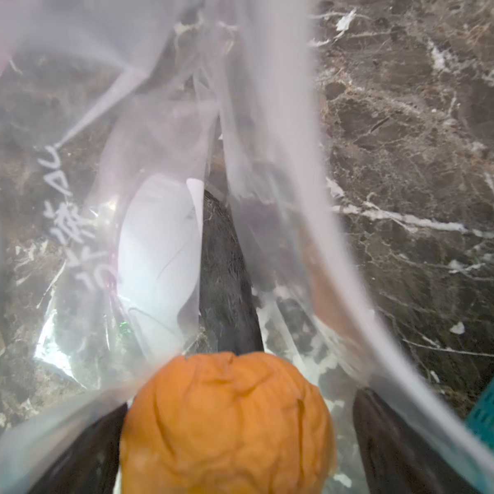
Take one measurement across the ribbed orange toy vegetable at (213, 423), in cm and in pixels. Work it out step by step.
Physical size ~ 6.8 cm
Endpoints: (124, 423), (331, 423)
Size in pixels = 331 - 124 = 207 px
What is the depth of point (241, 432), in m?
0.08
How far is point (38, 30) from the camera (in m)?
0.38
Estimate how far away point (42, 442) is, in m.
0.26
